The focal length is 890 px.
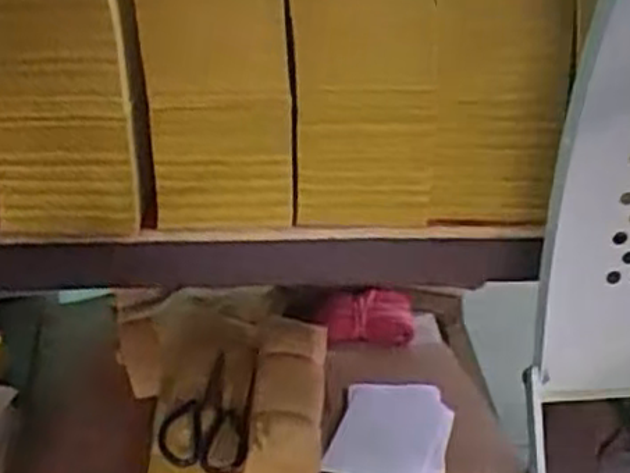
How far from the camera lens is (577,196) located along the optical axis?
24.57 inches

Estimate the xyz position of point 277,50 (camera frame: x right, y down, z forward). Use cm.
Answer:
(-2.8, -13.7, 65.4)

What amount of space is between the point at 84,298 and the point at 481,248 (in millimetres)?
840

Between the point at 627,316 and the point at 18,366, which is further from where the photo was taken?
the point at 18,366

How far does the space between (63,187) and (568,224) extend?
397mm

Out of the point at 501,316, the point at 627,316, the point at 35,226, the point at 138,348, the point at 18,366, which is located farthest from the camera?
the point at 501,316

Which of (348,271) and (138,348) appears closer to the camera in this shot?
(348,271)

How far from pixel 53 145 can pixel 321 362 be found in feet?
1.634

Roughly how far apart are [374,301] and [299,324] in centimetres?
10.1

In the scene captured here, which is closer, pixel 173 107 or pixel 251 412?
pixel 173 107

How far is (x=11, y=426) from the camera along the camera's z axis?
1.176 m

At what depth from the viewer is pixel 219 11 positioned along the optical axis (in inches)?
25.08

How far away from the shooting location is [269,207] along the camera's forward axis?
75.4 cm

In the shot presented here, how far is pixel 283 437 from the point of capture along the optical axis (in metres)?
0.957

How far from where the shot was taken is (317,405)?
1.027 m

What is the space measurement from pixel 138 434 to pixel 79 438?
8.6cm

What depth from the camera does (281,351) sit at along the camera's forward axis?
3.614ft

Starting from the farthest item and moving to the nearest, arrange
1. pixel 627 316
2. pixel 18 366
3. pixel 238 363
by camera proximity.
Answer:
pixel 18 366 > pixel 238 363 > pixel 627 316

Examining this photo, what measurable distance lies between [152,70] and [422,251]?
0.283 meters

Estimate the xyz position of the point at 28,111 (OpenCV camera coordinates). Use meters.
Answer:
(-0.223, -0.097, 0.704)

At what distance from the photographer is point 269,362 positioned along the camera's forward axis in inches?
42.72

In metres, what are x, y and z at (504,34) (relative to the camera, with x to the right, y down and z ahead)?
(0.160, -0.171, 0.743)

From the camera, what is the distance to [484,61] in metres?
0.756
